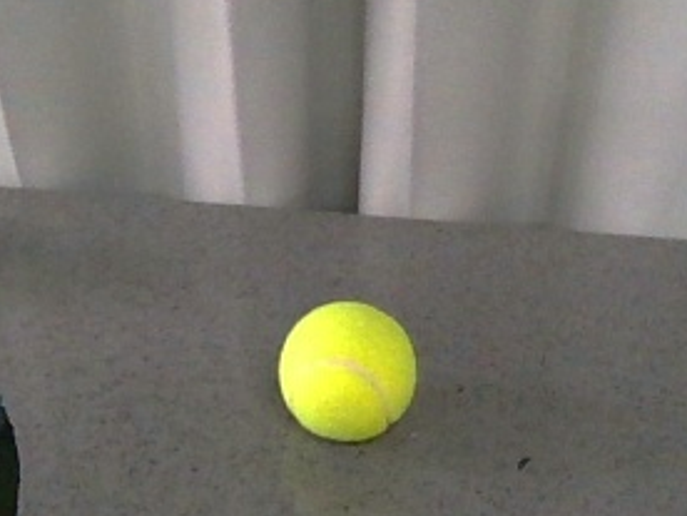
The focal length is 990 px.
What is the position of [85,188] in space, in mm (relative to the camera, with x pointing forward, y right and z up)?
(732, -191, 52)

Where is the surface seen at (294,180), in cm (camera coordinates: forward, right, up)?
(70.1, -3.4, 5.5)

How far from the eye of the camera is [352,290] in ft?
2.006

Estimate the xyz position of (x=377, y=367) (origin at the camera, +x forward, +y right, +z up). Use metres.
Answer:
(0.467, 0.016, -0.051)

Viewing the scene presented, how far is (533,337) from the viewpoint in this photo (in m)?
0.574

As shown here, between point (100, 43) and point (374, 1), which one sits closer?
point (374, 1)

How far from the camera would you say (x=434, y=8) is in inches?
23.59

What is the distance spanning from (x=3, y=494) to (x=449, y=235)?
0.584 metres

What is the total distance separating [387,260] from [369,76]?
12.1cm

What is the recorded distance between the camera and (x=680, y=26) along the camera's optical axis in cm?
59.7

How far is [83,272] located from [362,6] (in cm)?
24.6

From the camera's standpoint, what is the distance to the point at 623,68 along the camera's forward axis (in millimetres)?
628

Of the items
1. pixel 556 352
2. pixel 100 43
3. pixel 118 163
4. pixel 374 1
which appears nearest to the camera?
pixel 556 352

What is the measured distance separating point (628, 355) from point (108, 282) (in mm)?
311

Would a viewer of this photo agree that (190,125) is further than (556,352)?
Yes

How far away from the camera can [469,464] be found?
48.6cm

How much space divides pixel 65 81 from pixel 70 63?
1.3 centimetres

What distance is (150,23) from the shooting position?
26.04 inches

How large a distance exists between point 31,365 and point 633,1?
0.414m

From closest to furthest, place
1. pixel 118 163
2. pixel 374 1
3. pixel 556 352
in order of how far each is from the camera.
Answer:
pixel 556 352 → pixel 374 1 → pixel 118 163

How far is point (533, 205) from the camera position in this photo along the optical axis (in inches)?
28.18

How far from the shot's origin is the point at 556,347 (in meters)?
0.568

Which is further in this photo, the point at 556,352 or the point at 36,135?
the point at 36,135
